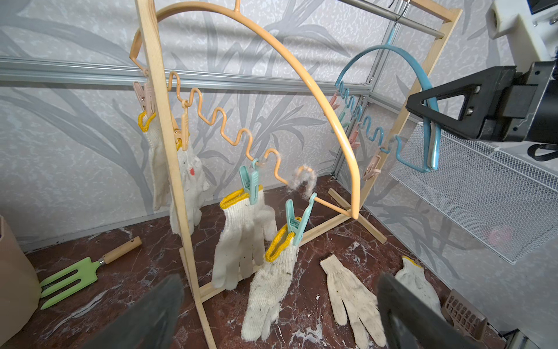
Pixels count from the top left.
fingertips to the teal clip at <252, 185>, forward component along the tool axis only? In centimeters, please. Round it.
17
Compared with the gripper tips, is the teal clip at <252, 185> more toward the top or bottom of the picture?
Top.
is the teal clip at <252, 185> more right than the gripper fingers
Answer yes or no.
No.
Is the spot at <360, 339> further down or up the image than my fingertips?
Down.
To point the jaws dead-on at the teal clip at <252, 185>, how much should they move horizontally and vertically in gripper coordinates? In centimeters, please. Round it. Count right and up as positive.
[-3, -5]
